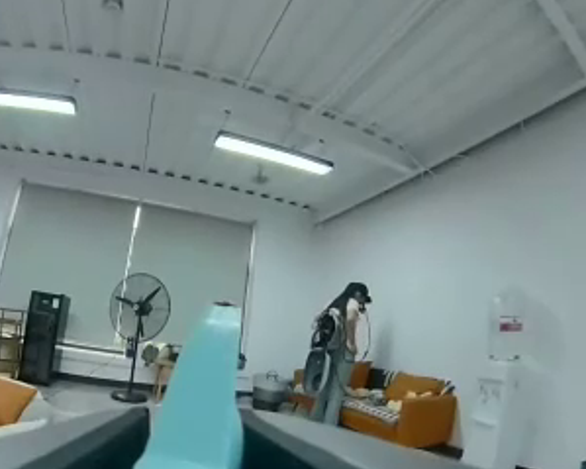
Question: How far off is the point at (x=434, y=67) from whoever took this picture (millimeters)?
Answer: 2135 millimeters

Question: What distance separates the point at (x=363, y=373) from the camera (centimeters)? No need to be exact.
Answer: 312 centimeters

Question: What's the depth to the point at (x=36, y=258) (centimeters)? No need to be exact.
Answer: 276 centimeters

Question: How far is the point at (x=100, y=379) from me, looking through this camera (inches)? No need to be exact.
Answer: 105 inches

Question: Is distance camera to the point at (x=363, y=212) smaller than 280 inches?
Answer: yes

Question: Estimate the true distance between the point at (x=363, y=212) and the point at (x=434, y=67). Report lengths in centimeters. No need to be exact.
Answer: 207 centimeters

